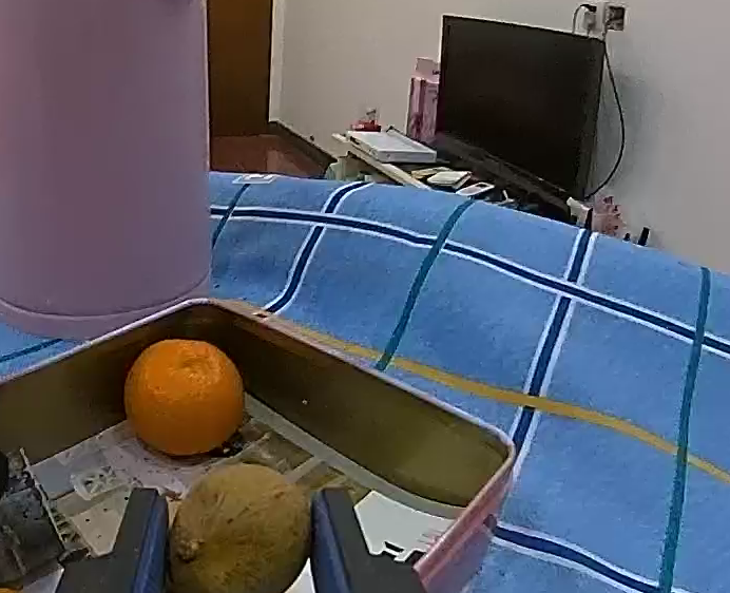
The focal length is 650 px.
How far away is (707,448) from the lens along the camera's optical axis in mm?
271

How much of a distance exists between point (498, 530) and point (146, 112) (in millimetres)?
244

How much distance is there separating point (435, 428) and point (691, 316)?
7.44 inches

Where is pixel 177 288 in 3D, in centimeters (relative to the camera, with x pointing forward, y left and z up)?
(34.2, 10.1, 0.5)

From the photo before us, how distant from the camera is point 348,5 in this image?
125.33 inches

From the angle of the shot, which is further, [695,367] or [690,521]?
[695,367]

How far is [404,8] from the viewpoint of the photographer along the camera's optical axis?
2669 millimetres

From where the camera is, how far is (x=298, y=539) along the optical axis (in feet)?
0.35

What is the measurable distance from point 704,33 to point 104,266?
1.57 metres

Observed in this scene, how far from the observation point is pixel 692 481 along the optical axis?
25.6 cm

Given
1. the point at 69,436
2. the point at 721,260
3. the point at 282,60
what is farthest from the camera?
the point at 282,60

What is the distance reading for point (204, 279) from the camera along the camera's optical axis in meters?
0.37

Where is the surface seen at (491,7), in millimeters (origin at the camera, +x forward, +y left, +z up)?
(2123, -484, 1016)

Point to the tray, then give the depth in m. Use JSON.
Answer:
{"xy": [392, 414], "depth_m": 0.229}

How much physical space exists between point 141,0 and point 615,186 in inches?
65.52

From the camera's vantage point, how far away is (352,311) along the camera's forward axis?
14.06 inches

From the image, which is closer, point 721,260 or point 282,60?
point 721,260

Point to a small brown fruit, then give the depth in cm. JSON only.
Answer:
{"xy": [239, 538], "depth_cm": 10.4}

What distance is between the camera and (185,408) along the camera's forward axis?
0.740 feet
